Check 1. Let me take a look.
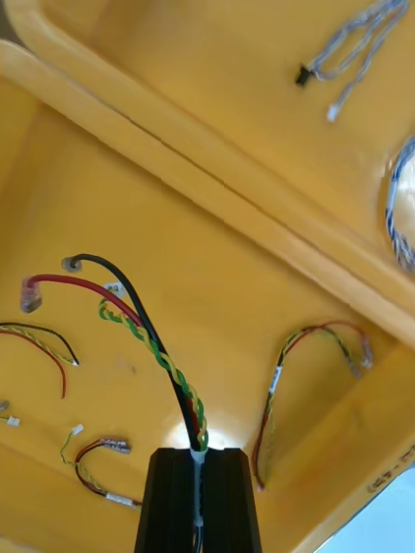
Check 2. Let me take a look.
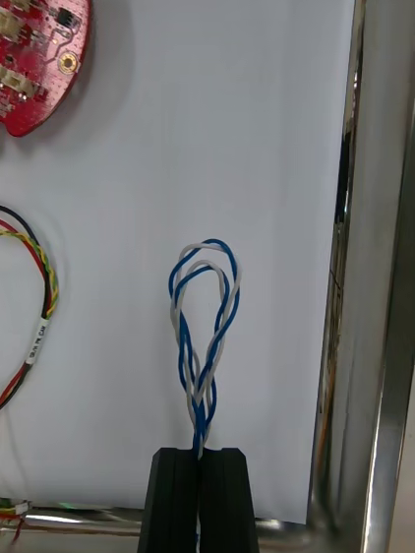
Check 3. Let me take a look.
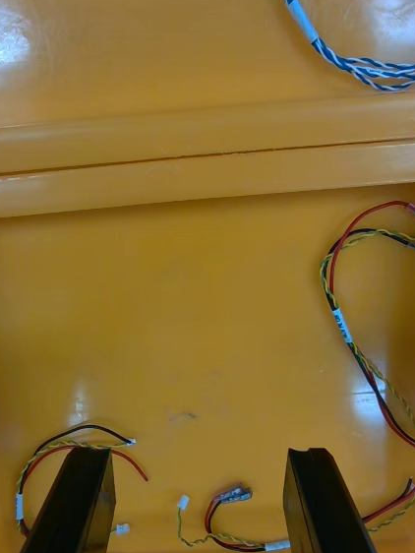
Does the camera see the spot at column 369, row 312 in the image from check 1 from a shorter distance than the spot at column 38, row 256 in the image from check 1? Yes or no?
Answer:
yes
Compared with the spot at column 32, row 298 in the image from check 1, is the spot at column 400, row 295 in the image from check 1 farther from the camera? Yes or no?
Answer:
no
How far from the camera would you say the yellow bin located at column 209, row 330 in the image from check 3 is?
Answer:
I'd estimate 9.1 inches.
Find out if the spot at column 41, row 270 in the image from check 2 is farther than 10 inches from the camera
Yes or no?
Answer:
no
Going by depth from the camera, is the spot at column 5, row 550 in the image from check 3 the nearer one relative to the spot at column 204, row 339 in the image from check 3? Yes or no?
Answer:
no
